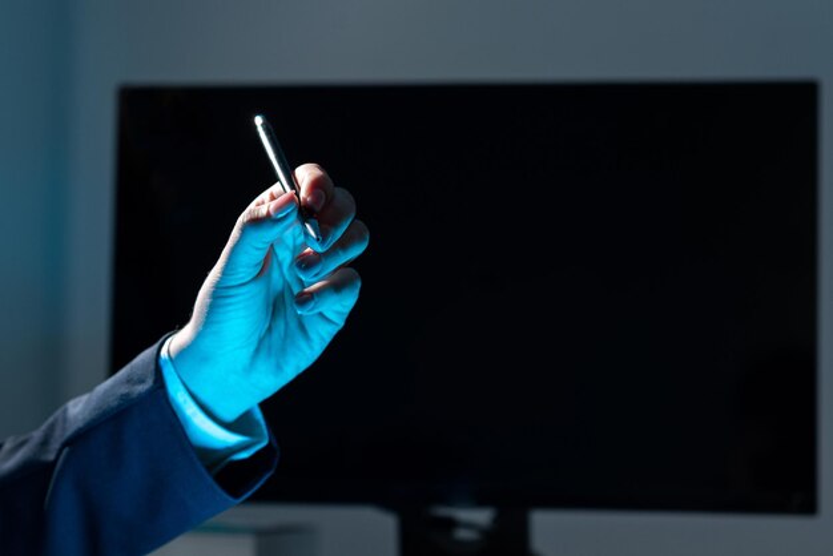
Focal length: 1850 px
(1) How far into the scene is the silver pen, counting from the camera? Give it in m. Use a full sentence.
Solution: In this image, the depth of the silver pen is roughly 1.09 m.
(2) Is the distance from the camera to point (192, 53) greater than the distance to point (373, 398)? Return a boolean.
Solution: true
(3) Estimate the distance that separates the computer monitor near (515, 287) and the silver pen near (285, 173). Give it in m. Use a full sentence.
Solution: From the computer monitor near (515, 287) to the silver pen near (285, 173) it is 0.76 m.
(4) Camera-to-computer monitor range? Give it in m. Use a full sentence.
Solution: The distance between the lens and the computer monitor is 1.82 m.
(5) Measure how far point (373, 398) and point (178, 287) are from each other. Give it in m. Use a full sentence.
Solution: Measured point to point, point (373, 398) and point (178, 287) are 0.23 m apart.
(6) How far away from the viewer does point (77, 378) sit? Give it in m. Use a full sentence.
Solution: The distance from the camera to point (77, 378) is 2.23 m.
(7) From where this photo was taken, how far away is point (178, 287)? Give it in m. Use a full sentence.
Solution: Relative to the camera, point (178, 287) sits at a depth of 1.89 m.
